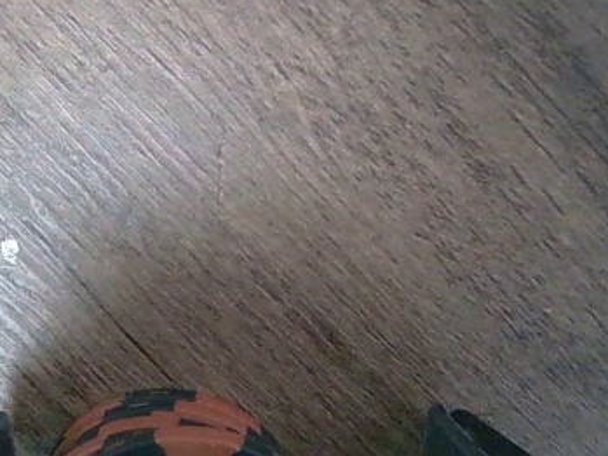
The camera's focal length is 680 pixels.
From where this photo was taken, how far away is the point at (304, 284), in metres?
Roughly 0.10 metres.
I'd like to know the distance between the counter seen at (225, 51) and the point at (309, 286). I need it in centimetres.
roughly 3 centimetres
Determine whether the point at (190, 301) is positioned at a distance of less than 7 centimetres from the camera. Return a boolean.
False
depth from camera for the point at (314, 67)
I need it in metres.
0.09 metres or so.
